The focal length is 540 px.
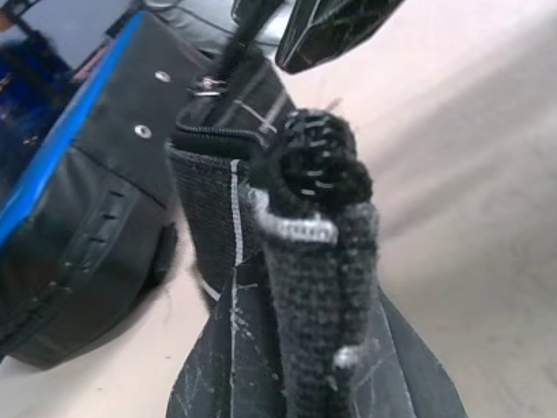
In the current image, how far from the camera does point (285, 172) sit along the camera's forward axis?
0.206 ft

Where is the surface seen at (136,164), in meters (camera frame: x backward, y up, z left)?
(-0.429, 0.035, 0.114)

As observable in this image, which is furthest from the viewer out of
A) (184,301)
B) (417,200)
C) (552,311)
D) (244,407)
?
(184,301)

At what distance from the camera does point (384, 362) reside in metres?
0.068

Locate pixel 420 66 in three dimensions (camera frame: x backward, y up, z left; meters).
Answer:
(-0.388, 0.099, -0.097)

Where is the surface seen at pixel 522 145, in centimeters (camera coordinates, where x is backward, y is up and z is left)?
(-25.8, 2.9, -11.2)

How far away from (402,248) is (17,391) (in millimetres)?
376

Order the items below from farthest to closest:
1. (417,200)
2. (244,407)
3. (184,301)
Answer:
1. (184,301)
2. (417,200)
3. (244,407)

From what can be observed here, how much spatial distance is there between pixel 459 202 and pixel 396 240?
0.033 meters

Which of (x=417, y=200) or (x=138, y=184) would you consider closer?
(x=417, y=200)

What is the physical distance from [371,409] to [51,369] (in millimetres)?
441

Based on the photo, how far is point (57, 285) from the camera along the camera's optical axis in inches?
14.84

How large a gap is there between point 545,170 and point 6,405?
17.67 inches

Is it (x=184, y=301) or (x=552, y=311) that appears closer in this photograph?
(x=552, y=311)

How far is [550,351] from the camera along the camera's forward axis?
17.6 centimetres

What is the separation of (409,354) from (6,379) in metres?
0.527

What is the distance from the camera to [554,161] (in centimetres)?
23.8

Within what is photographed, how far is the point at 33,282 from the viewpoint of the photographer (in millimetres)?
377

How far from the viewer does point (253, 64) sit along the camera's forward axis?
174 mm

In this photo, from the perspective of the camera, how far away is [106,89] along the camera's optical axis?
1.481 feet

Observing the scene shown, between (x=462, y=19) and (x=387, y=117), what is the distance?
0.321 ft

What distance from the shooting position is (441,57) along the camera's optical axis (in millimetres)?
376

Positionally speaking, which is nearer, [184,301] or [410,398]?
[410,398]
